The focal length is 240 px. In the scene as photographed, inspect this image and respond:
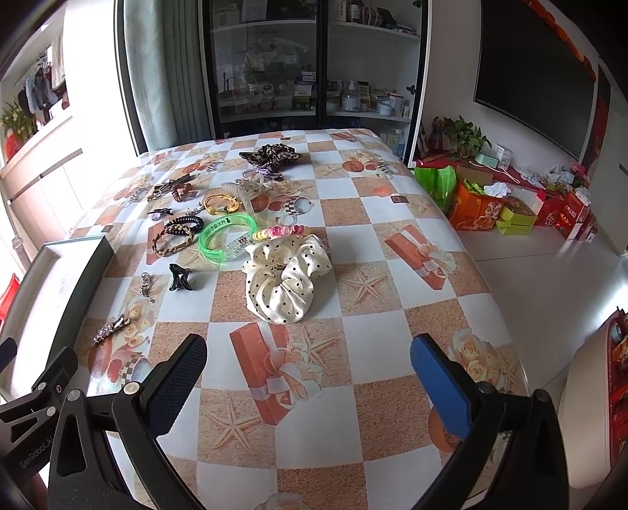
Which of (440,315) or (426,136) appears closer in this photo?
(440,315)

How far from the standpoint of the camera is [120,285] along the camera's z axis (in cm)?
24.8

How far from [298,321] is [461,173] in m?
1.368

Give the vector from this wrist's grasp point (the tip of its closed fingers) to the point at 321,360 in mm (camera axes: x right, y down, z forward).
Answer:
(11, 42, 66)

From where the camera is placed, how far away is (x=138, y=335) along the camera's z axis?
0.669 ft

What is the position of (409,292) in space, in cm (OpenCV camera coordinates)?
(10.6, 2.5, 23.6)

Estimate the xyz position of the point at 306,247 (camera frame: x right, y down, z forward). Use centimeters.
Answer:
(-0.1, -2.0, 23.7)

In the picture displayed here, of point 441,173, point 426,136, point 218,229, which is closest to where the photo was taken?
point 218,229

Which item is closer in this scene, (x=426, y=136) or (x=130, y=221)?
(x=130, y=221)

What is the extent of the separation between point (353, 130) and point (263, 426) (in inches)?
27.82

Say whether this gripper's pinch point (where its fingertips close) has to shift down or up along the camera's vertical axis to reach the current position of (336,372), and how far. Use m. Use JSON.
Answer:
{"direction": "down", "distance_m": 0.050}

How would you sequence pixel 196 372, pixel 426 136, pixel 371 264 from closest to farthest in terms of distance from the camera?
1. pixel 196 372
2. pixel 371 264
3. pixel 426 136

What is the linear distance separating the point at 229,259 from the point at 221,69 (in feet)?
3.233

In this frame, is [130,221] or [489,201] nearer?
[130,221]

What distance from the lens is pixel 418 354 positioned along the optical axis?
0.096m

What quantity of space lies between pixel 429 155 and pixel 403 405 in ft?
4.561

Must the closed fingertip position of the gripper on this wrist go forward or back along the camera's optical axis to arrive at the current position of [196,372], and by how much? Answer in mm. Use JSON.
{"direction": "back", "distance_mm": 35}

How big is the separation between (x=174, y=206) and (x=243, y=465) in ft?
1.274

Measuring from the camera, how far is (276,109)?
2.976ft

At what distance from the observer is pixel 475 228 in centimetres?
120.6

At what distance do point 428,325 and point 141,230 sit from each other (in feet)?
1.378

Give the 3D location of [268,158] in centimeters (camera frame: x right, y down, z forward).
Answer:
(-7.5, -20.6, 41.7)

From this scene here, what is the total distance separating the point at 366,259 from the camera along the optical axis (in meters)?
0.272

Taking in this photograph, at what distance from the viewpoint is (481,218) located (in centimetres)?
114.1

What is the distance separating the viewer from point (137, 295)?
0.238m

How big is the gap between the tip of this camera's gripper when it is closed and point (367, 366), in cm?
9.1

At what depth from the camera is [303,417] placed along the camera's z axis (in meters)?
0.162
